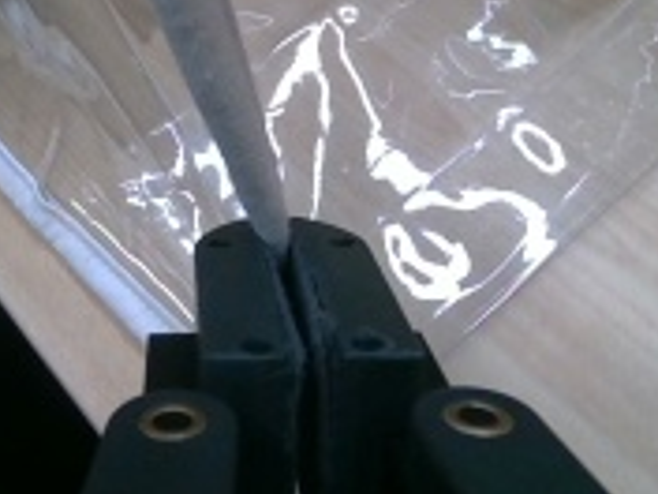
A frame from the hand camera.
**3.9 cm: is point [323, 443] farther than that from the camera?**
yes

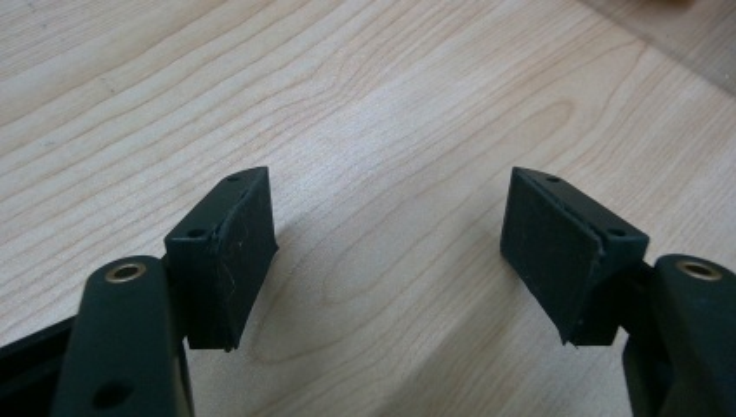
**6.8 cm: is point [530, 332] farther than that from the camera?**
yes

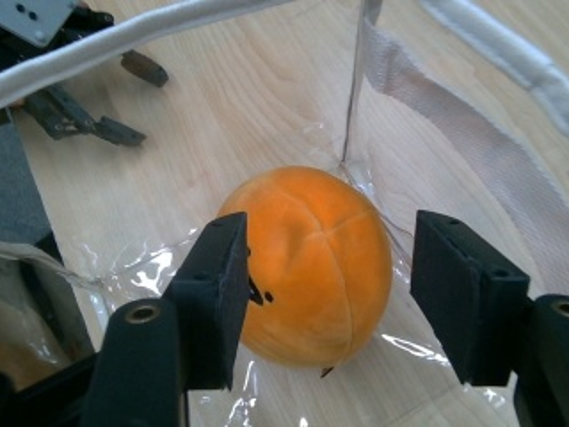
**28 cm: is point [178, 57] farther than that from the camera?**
yes

